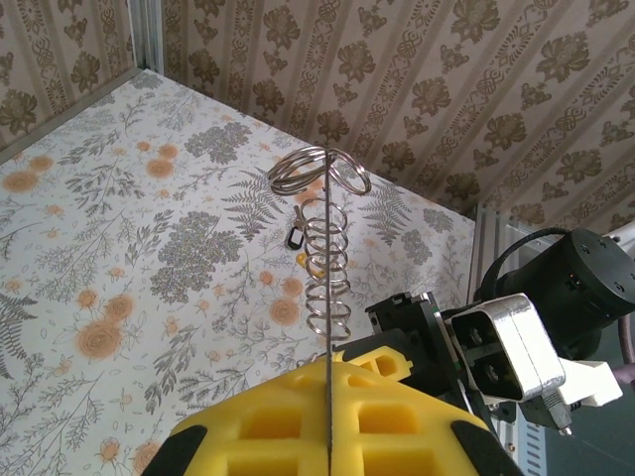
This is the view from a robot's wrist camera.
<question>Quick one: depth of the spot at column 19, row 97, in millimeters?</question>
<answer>564 mm</answer>
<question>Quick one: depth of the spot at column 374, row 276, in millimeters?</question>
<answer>598 mm</answer>
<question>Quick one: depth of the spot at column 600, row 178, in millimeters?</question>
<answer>659 mm</answer>
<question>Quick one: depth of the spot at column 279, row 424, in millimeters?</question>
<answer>74 mm</answer>
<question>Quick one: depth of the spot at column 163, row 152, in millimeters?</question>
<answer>633 mm</answer>
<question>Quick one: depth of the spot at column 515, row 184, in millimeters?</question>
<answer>721 mm</answer>
